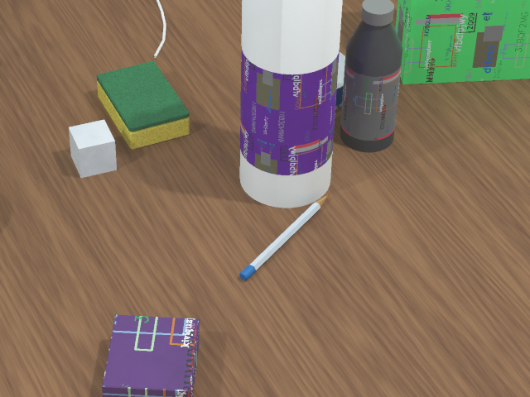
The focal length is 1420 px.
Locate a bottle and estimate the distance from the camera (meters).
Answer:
(371, 80), 1.354 meters

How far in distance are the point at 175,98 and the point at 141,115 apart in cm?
4.4

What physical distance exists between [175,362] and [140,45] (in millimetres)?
498

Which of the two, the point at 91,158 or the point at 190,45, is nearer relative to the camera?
the point at 91,158

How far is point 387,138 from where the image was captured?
1408mm

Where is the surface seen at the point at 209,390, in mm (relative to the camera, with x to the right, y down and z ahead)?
(-45, 158, 1169)

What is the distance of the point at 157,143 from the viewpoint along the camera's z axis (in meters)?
1.415

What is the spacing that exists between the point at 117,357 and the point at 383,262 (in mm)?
274

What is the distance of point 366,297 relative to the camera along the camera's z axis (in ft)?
4.120

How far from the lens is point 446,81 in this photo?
150.1 centimetres

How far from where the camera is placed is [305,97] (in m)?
1.262

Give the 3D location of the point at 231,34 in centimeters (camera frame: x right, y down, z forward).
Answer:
(-3.7, -18.1, 156.4)

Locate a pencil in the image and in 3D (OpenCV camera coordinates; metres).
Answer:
(281, 239), at (0.016, 0.037, 1.299)

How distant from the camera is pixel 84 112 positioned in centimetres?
145.0

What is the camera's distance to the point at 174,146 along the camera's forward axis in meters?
1.412

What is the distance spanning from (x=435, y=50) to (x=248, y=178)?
267 millimetres

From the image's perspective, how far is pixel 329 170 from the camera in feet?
4.434

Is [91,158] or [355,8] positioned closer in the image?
[91,158]
